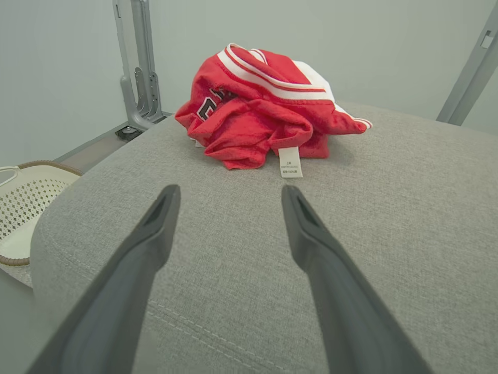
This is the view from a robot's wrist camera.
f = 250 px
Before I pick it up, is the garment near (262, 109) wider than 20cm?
nope
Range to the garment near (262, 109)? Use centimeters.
It's 27.9cm away.
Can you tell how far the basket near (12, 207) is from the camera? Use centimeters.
57.5cm, roughly.
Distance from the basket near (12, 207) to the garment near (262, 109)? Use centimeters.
About 62.7cm apart.
